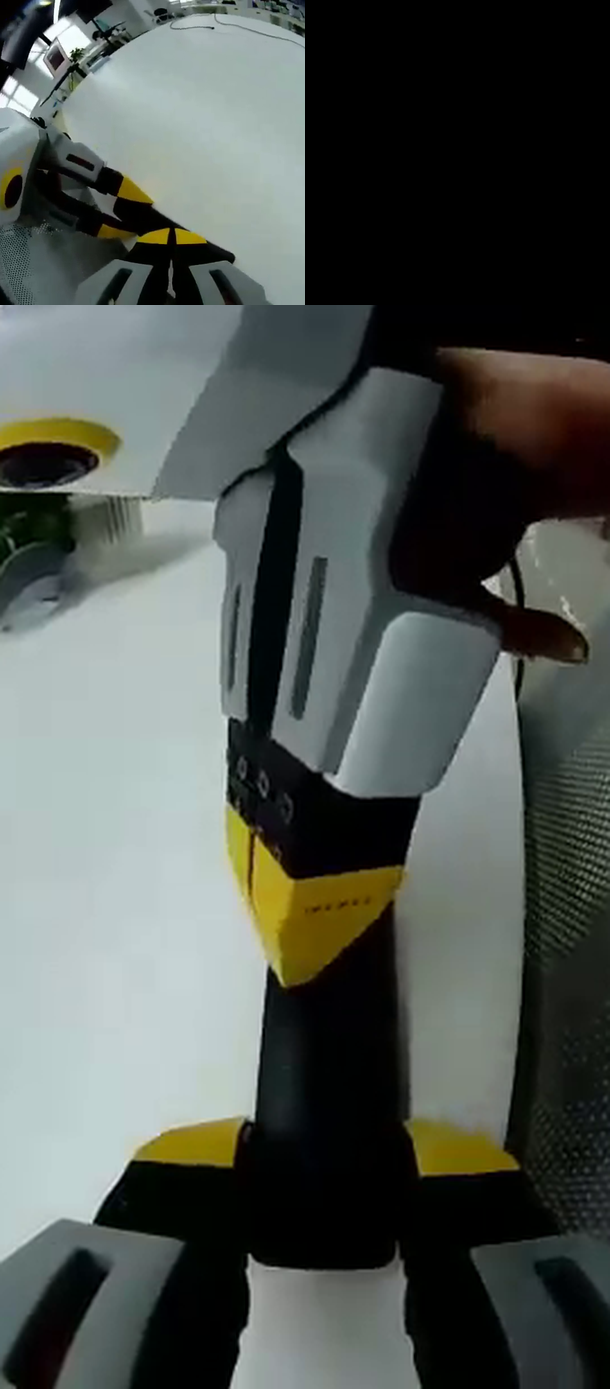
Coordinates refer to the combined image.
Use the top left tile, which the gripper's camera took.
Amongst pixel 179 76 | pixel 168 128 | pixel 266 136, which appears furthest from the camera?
pixel 179 76

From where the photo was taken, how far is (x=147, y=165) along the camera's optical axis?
0.179 metres

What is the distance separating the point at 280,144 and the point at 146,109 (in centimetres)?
21.3

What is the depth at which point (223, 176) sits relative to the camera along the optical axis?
0.129 m

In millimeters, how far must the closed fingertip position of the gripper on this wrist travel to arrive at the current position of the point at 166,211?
26

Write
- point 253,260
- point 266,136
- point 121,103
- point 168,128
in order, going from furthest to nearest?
point 121,103
point 168,128
point 266,136
point 253,260

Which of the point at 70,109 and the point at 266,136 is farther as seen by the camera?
the point at 70,109

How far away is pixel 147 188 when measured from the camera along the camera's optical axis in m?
0.165

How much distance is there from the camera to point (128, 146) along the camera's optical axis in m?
0.210

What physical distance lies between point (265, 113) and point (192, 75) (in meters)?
0.149

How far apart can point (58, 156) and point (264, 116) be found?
0.238m

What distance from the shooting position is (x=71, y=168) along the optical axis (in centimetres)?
10.3

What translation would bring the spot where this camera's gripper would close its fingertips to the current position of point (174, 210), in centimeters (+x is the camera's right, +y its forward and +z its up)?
(-0.4, 1.9, 0.2)

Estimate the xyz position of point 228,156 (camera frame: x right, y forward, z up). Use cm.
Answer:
(8.6, 13.6, -0.3)

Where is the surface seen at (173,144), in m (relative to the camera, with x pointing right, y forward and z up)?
(0.028, 0.174, 0.010)

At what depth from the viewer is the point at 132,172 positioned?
185 millimetres

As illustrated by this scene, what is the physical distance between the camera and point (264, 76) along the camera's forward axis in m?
0.150

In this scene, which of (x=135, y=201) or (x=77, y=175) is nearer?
(x=77, y=175)

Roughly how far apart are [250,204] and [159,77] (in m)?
0.278

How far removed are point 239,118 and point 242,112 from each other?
0.50 inches

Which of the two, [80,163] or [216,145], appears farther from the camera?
[216,145]

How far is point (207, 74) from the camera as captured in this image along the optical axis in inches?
8.02

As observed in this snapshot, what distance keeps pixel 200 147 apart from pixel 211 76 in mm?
146

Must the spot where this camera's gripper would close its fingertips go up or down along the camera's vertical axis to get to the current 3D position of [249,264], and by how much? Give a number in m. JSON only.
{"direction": "down", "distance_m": 0.050}

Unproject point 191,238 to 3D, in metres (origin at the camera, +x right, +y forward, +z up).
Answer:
(0.025, 0.074, -0.058)

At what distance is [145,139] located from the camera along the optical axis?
19.9 centimetres

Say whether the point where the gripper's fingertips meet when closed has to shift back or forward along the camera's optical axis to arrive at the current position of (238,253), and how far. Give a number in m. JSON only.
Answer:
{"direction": "back", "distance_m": 0.033}
